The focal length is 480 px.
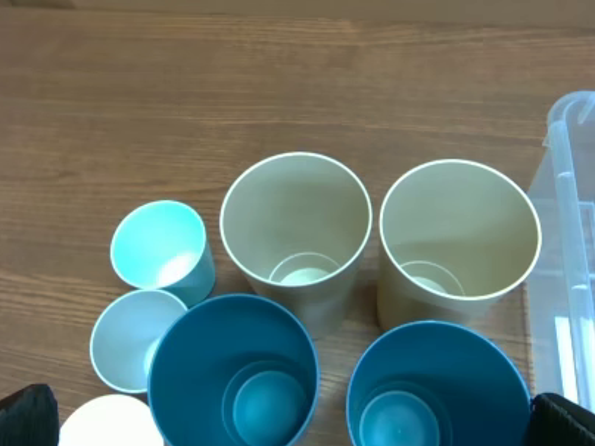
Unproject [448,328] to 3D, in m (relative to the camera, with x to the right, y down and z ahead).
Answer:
(0.080, 0.057, 0.252)

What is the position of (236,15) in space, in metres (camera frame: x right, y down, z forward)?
(-0.078, -0.263, 0.615)

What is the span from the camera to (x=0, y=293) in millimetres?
460

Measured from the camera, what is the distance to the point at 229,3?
23.79 inches

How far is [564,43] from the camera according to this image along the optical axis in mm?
550

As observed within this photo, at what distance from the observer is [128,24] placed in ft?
2.050

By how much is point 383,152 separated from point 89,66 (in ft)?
1.242

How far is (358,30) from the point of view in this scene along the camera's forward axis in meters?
0.585

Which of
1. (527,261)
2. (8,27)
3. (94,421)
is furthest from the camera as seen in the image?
(8,27)

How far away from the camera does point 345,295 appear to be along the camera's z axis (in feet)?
1.076

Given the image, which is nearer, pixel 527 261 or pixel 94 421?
pixel 527 261

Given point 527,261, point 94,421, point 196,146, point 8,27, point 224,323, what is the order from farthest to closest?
1. point 8,27
2. point 196,146
3. point 94,421
4. point 224,323
5. point 527,261

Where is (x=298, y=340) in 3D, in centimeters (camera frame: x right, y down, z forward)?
(0.0, 7.1, 28.6)

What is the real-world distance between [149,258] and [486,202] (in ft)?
0.901

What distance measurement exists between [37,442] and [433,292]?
21.1 cm

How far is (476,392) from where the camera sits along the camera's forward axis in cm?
28.4

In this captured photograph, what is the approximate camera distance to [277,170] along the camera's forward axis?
0.313 meters

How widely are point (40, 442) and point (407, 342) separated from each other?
8.45 inches

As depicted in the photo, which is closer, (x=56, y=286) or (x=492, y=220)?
(x=492, y=220)

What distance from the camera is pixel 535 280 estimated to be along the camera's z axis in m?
0.423

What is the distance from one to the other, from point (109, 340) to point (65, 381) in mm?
98

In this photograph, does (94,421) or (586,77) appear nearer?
(94,421)

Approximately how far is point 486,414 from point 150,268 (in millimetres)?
287
